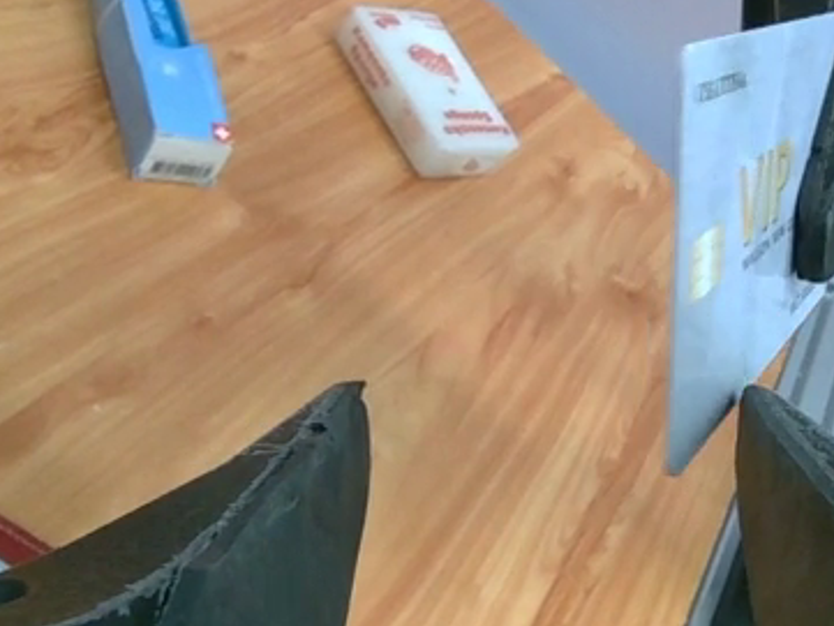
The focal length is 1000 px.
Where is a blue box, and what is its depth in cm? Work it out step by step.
Location: (162, 82)
Edges: (100, 53), (185, 30)
Size in pixels = sqrt((185 - 100)^2 + (53 - 30)^2) = 88 px
Real size: about 4.2 cm
Distance from the camera = focal length * real size / size in pixels = 1000 * 4.2 / 88 = 47.7 cm
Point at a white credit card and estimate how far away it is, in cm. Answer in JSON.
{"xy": [761, 70], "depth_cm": 13.9}
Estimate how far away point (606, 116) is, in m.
0.82
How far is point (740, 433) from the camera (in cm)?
14.3
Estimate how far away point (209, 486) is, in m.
0.10
